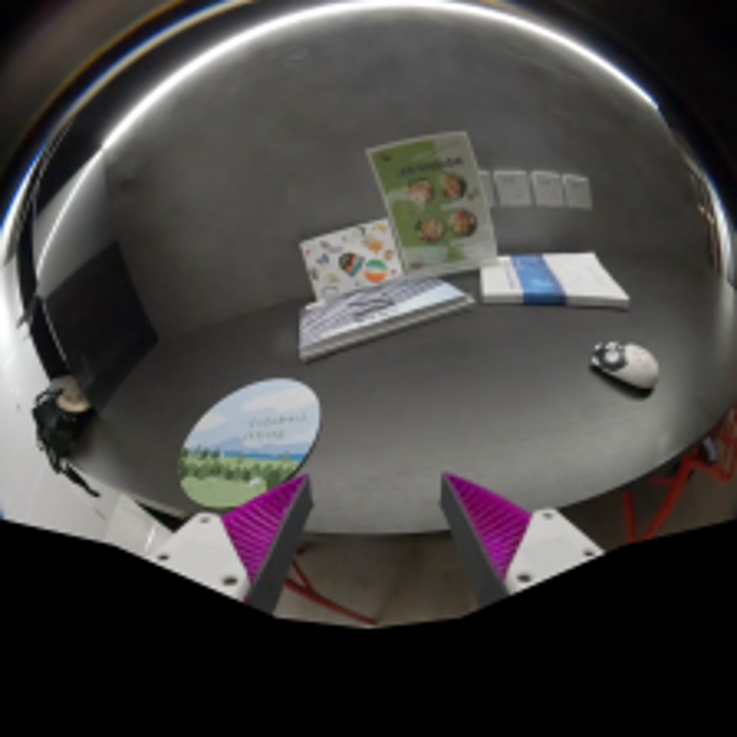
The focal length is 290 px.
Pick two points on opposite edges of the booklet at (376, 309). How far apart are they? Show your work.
Real size ~ 31.0 cm
Endpoints: (300, 335), (453, 284)
Apparent size = sqrt((453 - 300)**2 + (335 - 284)**2) = 161 px
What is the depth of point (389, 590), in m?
0.897
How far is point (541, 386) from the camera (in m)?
0.281
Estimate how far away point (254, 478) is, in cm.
27.4
